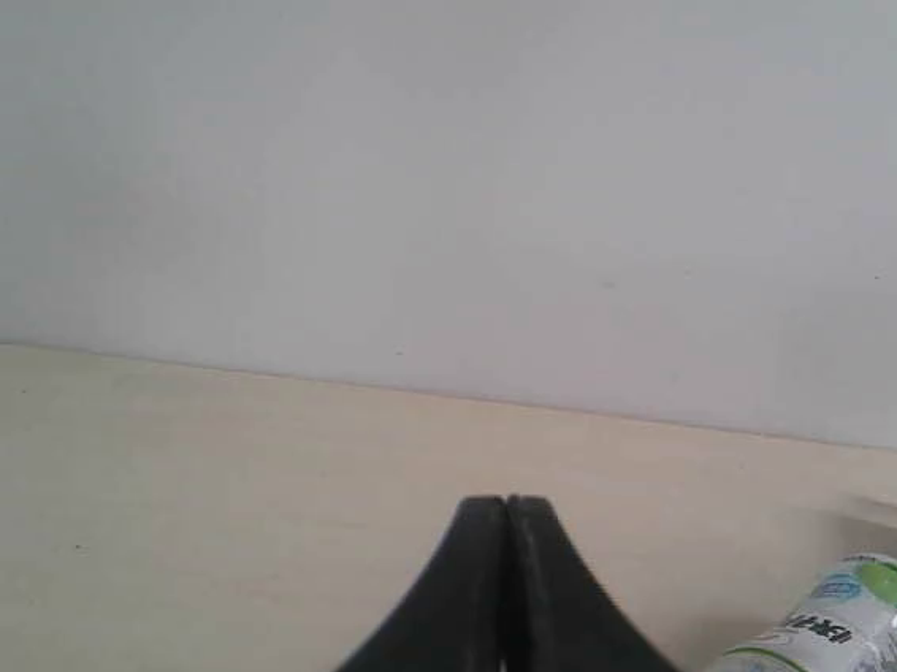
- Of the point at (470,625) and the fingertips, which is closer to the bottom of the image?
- the point at (470,625)
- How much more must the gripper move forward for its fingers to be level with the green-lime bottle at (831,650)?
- 19.3 cm
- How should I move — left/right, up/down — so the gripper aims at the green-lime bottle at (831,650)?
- right 15.1 cm, then down 19.0 cm
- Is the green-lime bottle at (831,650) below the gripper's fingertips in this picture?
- yes
